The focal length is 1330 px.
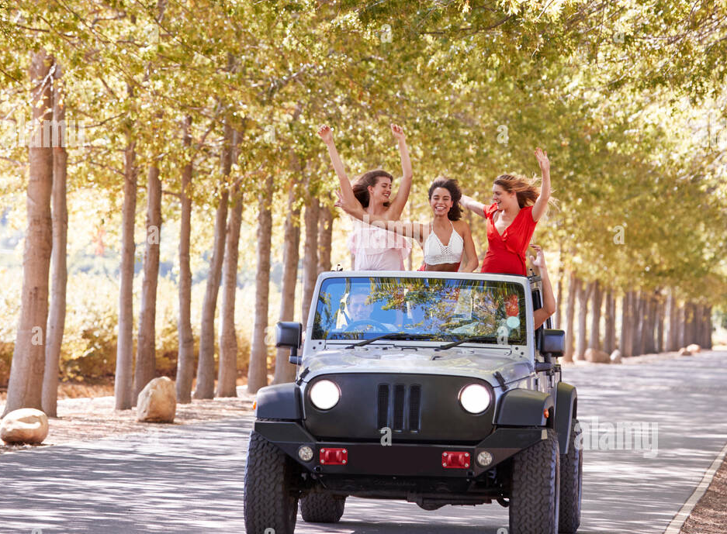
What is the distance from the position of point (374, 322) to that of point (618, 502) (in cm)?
435

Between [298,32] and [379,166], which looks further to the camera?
[379,166]

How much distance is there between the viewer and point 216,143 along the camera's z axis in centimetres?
2744

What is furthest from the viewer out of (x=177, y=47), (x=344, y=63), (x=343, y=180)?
(x=344, y=63)

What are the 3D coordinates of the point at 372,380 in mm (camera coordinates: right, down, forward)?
(58, 768, 8998)

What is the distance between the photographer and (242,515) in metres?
11.2

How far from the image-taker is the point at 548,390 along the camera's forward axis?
10293 millimetres

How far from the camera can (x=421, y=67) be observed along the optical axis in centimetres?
2128

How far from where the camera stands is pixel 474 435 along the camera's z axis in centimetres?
890

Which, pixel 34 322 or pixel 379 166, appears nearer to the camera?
pixel 34 322

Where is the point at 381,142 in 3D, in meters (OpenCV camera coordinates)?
(0.34, -2.34, 24.99)

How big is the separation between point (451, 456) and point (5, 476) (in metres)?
6.22

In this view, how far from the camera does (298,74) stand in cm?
2097

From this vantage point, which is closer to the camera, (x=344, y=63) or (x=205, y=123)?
(x=344, y=63)

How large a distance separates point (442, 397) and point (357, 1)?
6.65 meters

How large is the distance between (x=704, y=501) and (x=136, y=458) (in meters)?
6.52

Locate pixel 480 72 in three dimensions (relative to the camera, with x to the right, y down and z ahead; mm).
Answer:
(1933, -3213, 21888)

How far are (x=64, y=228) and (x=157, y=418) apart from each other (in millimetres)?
3777

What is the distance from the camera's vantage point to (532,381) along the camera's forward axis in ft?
31.9

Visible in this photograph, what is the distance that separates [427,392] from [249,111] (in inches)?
567

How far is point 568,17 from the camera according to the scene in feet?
48.7

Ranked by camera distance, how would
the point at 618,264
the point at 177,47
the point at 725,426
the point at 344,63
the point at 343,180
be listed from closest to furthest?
the point at 343,180, the point at 177,47, the point at 344,63, the point at 725,426, the point at 618,264

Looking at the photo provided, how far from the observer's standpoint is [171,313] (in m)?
35.9
